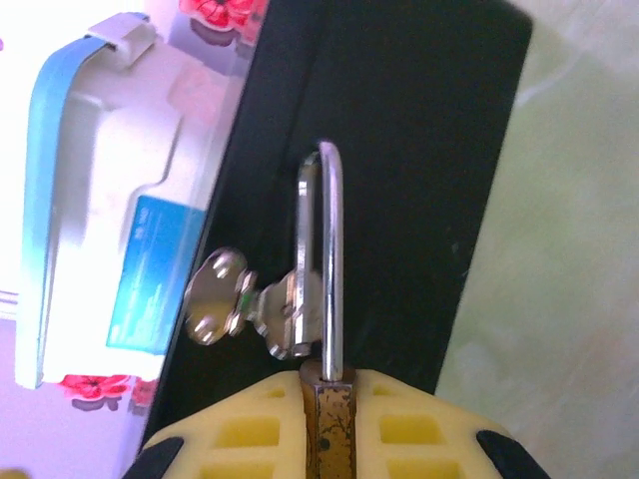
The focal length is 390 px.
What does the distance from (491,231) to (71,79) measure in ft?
0.779

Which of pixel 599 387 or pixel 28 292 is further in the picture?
pixel 28 292

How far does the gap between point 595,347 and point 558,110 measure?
68mm

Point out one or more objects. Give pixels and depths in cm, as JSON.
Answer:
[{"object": "small silver latch", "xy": [285, 319], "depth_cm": 9.5}, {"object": "padlock", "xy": [331, 250], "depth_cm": 8.0}]

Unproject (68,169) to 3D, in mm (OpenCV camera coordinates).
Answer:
(-161, -45, 245)

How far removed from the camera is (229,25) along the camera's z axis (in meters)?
0.437

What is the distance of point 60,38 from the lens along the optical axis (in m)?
0.435

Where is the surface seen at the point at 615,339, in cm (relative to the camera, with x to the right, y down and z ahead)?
(6.3, 2.2, 8.3)

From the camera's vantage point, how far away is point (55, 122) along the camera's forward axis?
0.222m

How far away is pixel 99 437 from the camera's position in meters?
0.624

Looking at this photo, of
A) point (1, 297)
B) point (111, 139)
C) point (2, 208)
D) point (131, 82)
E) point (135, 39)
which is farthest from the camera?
point (1, 297)

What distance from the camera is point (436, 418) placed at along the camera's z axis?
0.070 metres

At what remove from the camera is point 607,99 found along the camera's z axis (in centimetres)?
10.0

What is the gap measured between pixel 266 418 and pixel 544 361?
0.231ft

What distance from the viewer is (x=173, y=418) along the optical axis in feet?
0.312

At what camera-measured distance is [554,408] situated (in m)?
0.091

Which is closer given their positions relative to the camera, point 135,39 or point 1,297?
point 135,39

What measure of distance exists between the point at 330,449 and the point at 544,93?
0.384 ft
